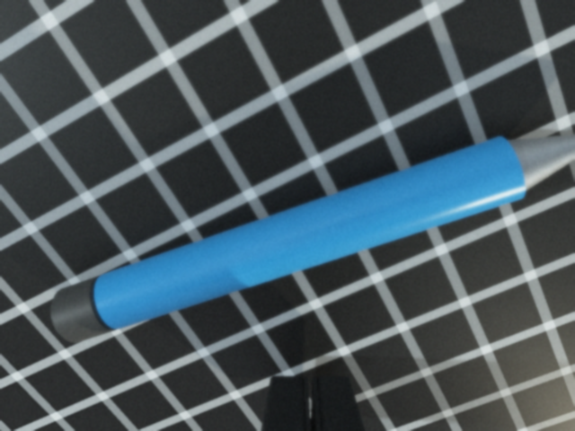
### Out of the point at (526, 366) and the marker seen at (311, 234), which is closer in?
marker seen at (311, 234)

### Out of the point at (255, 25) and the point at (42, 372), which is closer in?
point at (255, 25)

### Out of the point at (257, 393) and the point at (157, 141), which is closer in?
point at (157, 141)

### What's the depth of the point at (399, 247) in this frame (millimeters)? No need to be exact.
91

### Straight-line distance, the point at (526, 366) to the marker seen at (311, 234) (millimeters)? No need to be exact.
62

